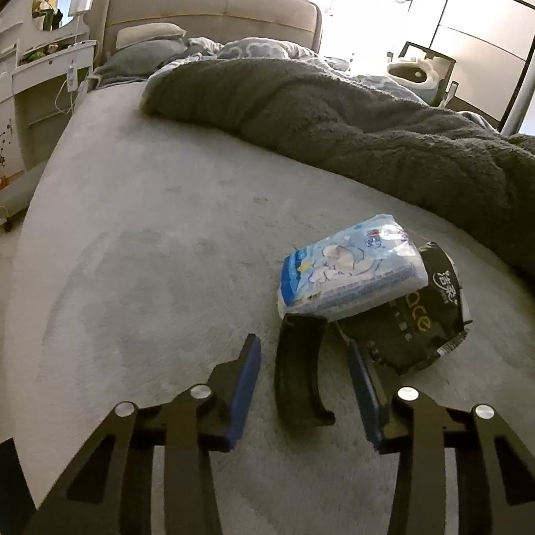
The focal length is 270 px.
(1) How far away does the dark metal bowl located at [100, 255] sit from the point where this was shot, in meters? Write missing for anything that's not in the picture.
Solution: missing
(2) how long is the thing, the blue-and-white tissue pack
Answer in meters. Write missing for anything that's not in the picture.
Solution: 0.075 meters
